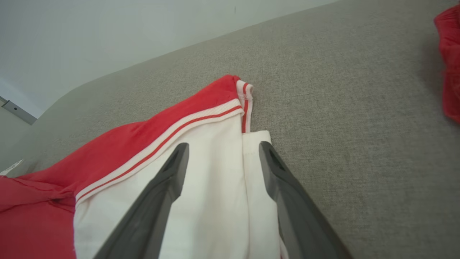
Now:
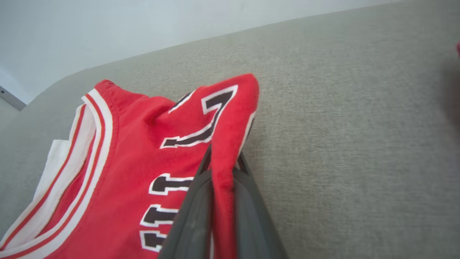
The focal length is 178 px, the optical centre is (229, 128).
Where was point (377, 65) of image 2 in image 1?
[359, 47]
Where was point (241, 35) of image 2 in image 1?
[232, 35]
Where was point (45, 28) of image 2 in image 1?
[54, 46]
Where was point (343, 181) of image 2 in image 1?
[326, 153]
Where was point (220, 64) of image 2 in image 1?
[213, 62]
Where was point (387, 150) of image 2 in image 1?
[369, 122]
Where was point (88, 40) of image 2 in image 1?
[94, 54]
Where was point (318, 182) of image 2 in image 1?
[303, 156]
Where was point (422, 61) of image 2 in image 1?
[403, 40]
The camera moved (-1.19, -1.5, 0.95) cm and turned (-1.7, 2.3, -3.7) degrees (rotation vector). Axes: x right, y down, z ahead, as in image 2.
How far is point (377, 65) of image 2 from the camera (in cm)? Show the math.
In image 1: (359, 47)
Lens distortion: small
Without the rotation = (359, 47) rotated by (1.7, -2.3, 3.7) degrees = (355, 51)
Shift in x = 355 - 377 = -22 px
Pixels from centre = 355 - 229 = 126 px
Depth = (focal length · move right - pixels from centre · move ahead) / shift = (178 · (-1.19) - 126 · 0.95) / (-22) = (-211.82 - 119.7) / (-22) = -331.52 / (-22) = 15.1 cm
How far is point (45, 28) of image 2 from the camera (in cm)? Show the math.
In image 1: (54, 46)
Lens distortion: too large to triangulate
Estimated depth ≈ 45.4 cm
